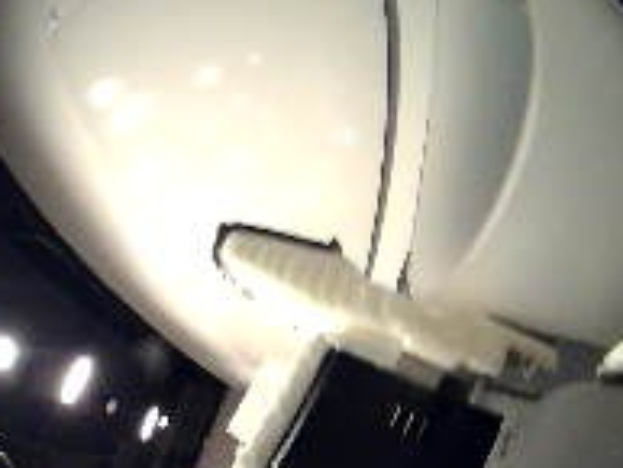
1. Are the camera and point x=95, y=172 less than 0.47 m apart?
No
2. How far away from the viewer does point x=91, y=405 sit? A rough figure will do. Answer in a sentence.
By my estimate, point x=91, y=405 is 2.1 m from the camera.
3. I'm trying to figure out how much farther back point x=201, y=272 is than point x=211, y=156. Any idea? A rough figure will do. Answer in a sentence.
How much farther point x=201, y=272 is than point x=211, y=156 from the camera: 0.6 m.
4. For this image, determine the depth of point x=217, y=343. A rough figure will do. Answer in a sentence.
The z-distance from the camera to point x=217, y=343 is 2.6 m.
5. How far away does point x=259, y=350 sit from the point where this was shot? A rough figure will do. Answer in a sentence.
The camera is separated from point x=259, y=350 by 2.3 m.
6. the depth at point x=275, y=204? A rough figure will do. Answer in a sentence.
From the viewpoint of this photo, point x=275, y=204 is 1.0 m away.
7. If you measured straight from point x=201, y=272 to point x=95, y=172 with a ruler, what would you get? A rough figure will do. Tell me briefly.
Straight-line distance, point x=201, y=272 to point x=95, y=172: 0.9 m.
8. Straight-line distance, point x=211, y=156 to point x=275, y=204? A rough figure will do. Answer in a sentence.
The segment joining point x=211, y=156 and point x=275, y=204 has a length of 0.3 m.
